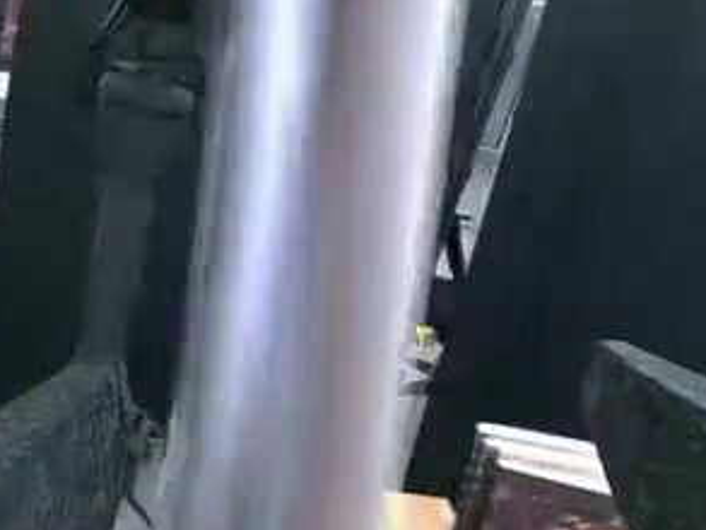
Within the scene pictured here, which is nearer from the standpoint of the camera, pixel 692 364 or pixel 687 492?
pixel 687 492

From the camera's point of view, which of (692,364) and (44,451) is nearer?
(44,451)

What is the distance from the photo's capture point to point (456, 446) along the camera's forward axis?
161.5cm

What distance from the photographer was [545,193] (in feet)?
4.82

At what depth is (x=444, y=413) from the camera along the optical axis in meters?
1.59

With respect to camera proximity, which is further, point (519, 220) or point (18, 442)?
point (519, 220)

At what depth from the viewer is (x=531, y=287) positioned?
153.3 cm

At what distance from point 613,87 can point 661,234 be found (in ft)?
1.02

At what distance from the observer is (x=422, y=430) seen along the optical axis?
62.87 inches

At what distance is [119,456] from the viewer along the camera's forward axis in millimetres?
93

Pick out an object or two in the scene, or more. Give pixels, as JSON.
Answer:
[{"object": "blurred book", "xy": [319, 165]}]

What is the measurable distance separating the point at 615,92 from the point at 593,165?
5.26 inches

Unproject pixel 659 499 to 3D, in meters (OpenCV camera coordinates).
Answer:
(0.034, 0.026, 0.092)

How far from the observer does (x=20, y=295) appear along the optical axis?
4.395 feet

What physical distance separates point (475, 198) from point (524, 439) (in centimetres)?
119.3

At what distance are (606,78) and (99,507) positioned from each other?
145.7cm

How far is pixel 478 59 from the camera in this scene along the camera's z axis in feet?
4.37

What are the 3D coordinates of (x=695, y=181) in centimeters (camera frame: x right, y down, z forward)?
(63.8, -15.8, 151.9)
